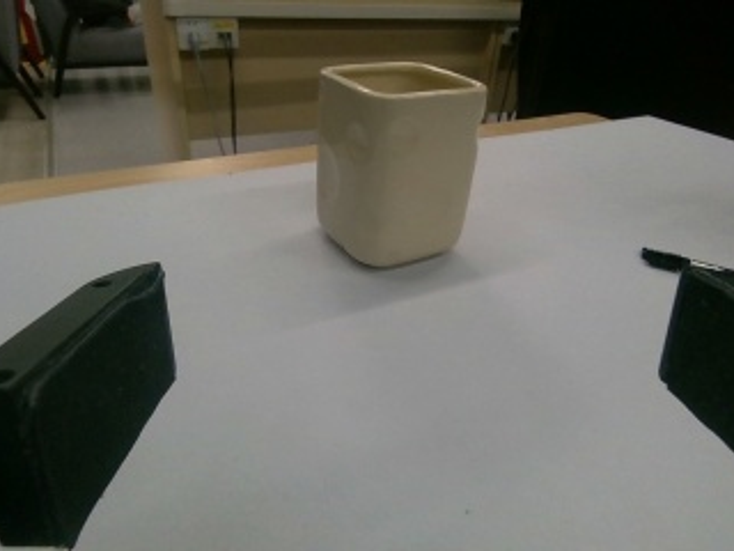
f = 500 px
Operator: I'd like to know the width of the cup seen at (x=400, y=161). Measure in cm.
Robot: 9.6
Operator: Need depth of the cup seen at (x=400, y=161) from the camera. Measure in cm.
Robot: 26.9
